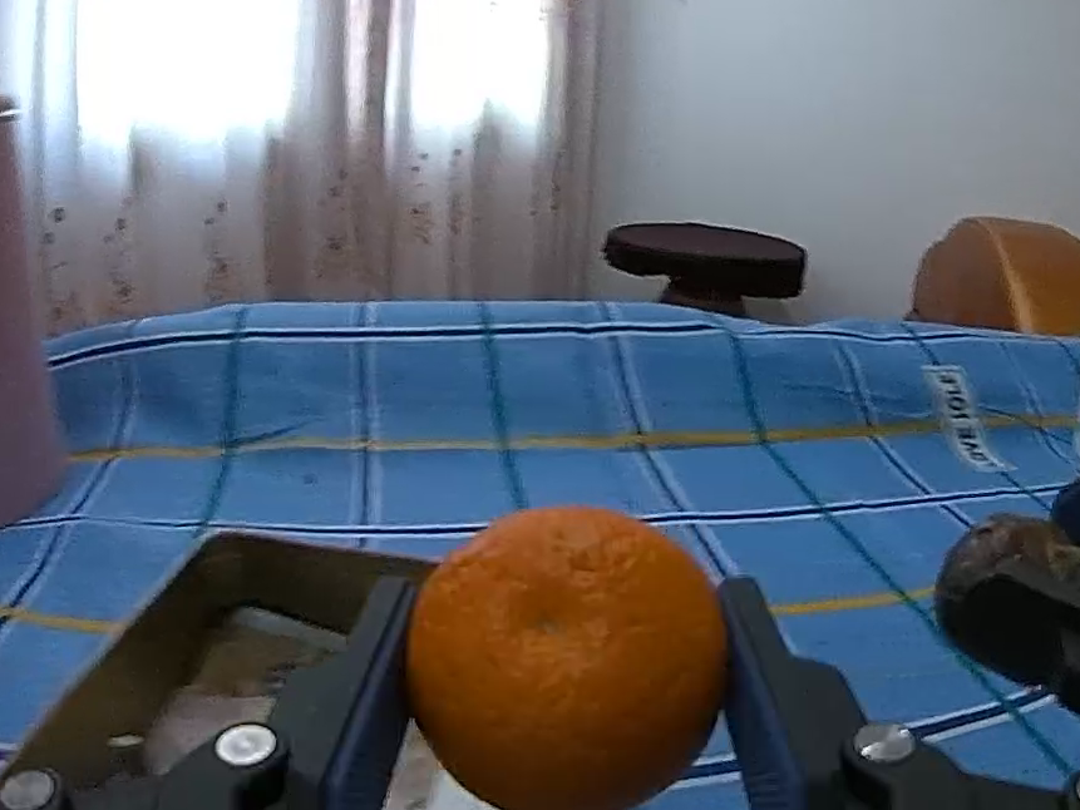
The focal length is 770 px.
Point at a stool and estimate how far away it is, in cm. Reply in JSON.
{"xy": [715, 267], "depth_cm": 209.1}
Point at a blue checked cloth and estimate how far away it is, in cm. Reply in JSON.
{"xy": [792, 454], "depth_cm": 43.7}
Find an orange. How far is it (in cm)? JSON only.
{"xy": [570, 641], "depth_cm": 9.2}
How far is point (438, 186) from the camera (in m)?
1.78
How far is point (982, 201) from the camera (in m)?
2.21
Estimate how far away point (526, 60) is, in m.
2.08
